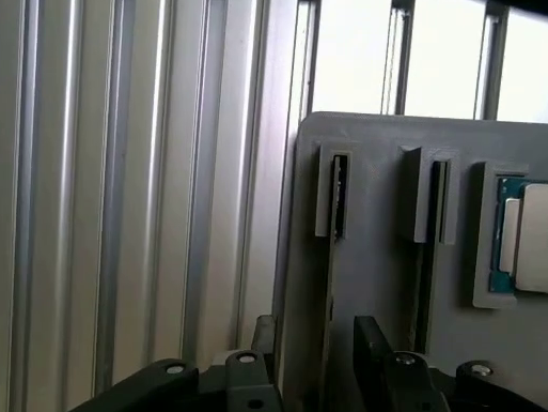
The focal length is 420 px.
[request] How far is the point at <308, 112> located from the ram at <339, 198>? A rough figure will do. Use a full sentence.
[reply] The segment joining the point at <308, 112> and the ram at <339, 198> has a length of 5 centimeters.
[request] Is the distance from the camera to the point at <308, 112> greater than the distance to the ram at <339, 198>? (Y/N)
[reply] Y
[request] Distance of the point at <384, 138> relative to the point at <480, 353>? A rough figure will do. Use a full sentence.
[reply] The straight-line distance between the point at <480, 353> and the point at <384, 138> is 10 centimeters.
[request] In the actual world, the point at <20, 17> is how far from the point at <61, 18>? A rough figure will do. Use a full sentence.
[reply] The point at <20, 17> and the point at <61, 18> sit about 2 centimeters from each other.
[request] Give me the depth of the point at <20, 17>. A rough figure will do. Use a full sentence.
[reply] From where the picture was taken, the point at <20, 17> is about 19 centimeters away.
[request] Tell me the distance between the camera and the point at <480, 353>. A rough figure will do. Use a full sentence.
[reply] In camera coordinates, the point at <480, 353> has a depth of 17 centimeters.
